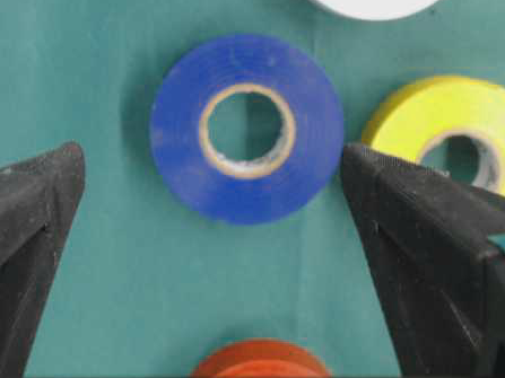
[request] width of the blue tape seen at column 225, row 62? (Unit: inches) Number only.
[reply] 2.9
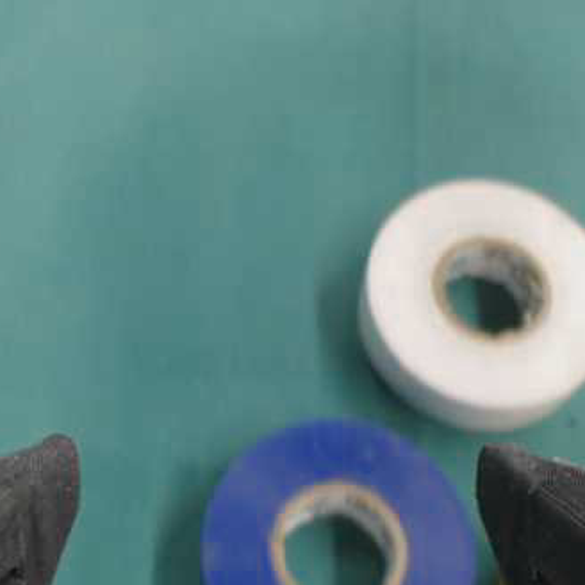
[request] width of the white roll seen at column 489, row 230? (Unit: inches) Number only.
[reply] 3.0
